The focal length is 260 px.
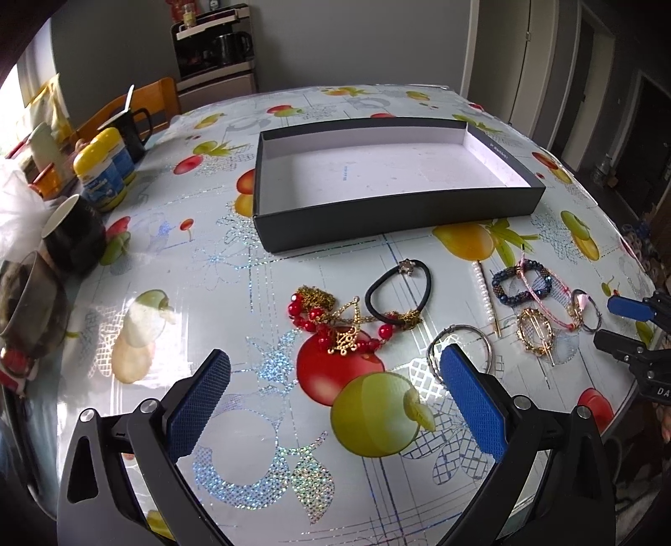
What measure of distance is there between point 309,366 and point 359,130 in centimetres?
28.0

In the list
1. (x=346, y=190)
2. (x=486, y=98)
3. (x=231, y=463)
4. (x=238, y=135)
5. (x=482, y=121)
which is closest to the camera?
(x=231, y=463)

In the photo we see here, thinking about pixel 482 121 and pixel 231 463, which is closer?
pixel 231 463

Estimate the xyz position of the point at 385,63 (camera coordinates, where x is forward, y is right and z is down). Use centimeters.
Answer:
(107.2, 28.0, -121.5)

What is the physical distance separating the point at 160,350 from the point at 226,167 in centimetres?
24.4

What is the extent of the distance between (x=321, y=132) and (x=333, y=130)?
1.5 centimetres

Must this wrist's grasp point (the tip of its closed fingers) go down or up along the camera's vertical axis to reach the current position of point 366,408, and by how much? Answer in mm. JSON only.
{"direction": "down", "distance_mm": 40}

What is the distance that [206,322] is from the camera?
0.17 metres

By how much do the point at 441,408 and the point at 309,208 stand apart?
0.511 ft

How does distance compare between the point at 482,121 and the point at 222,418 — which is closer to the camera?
the point at 222,418

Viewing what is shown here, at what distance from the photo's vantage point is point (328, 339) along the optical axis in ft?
0.51

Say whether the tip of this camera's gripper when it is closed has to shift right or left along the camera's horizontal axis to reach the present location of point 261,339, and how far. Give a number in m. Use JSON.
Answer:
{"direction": "left", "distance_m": 0.048}

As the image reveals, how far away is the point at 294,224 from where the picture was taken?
183 millimetres

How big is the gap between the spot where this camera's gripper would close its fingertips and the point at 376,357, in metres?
0.04

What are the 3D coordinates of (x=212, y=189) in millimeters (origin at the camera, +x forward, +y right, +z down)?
(269, -146, -105)

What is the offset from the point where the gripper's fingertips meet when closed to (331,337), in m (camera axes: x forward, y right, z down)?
(0.027, -0.002, 0.002)

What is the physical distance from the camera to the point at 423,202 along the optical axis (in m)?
0.19

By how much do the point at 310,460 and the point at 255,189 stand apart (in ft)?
0.63

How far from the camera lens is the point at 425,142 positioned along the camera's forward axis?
31.3cm

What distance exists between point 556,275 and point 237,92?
3.826 ft

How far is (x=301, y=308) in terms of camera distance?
168 mm

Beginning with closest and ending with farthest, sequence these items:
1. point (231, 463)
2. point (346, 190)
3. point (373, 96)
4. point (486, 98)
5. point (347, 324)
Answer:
point (231, 463), point (347, 324), point (346, 190), point (373, 96), point (486, 98)

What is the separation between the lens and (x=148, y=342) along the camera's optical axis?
6.25 inches

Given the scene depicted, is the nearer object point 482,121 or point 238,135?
point 238,135

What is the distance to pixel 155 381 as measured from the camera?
141 mm

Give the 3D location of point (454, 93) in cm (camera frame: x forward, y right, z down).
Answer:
(53.9, 33.9, -52.6)

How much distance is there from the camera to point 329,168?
0.889 ft
